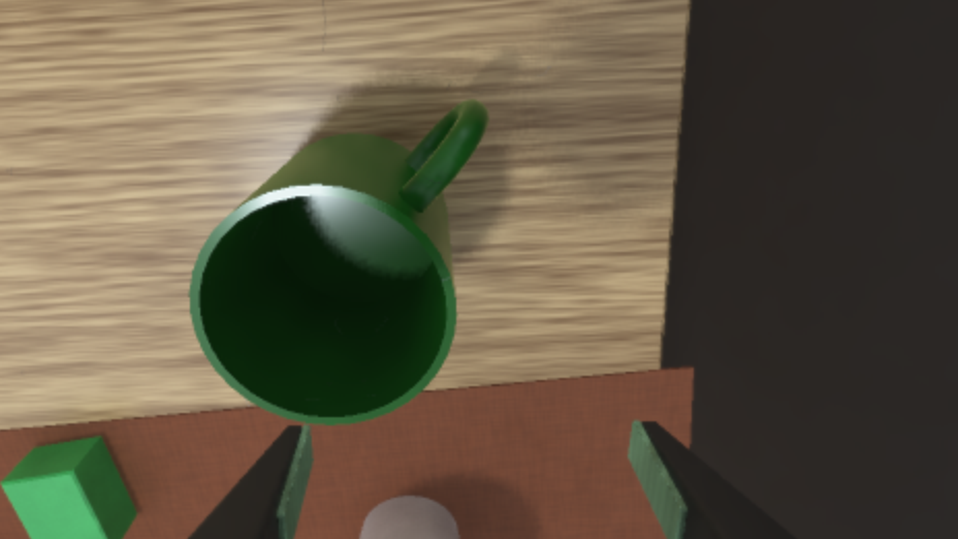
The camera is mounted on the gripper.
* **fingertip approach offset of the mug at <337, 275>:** 5.4 inches
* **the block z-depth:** 10.6 inches
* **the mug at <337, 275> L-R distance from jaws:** 2.0 inches left
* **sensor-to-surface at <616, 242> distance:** 10.1 inches
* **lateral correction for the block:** 7.1 inches left
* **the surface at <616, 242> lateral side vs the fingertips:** right
